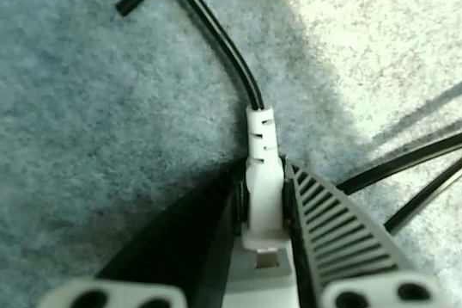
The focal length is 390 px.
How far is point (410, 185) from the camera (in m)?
0.131
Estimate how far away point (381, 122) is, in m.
0.125
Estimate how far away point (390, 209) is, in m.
0.134
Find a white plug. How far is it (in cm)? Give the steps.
Location: (264, 232)
Edges: (265, 109), (265, 249)
Span in pixels = 249 − 109 = 140 px
Real span ≈ 4.6 cm
Distance from the camera = focal length × real span ÷ span in pixels = 390 × 4.6 ÷ 140 = 12.8 cm
